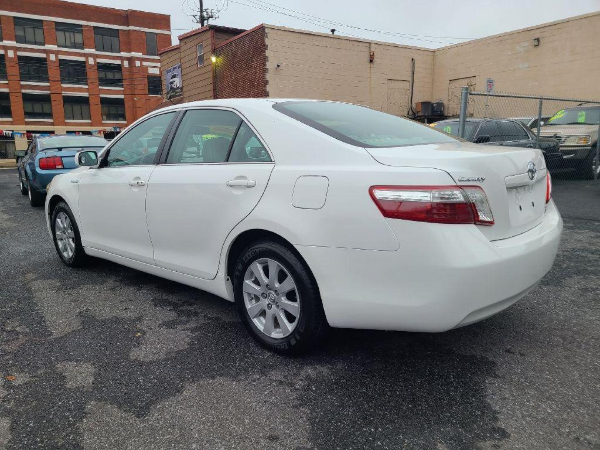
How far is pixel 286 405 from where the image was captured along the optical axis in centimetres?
229

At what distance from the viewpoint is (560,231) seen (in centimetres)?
286

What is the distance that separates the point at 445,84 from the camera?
20.6 metres

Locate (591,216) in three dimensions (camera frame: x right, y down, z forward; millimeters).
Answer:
(4464, -137, 6926)

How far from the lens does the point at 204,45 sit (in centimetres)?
2000

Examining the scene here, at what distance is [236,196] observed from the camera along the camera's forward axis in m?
2.81

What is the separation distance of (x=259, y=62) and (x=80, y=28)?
35.3 m

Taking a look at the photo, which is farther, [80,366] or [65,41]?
[65,41]

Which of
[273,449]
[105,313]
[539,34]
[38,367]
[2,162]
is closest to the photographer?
[273,449]

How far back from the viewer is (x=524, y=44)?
1736cm

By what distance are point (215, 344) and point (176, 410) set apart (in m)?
0.73

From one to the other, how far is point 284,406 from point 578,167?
36.1ft

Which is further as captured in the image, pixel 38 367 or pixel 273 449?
pixel 38 367

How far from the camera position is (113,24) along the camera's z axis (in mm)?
44562

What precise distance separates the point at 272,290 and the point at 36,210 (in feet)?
26.3

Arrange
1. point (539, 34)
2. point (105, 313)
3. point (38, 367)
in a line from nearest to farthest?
point (38, 367), point (105, 313), point (539, 34)

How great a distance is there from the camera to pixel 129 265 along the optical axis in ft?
12.6

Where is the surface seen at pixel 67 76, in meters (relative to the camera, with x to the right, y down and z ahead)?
(-22.03, -14.08, 42.88)

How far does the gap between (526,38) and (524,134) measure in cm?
993

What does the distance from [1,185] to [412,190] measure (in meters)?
16.2

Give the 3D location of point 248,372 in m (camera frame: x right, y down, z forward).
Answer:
(-0.30, 0.85, 2.61)

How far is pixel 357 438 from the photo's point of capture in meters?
2.03

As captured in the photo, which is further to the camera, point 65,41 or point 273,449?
point 65,41
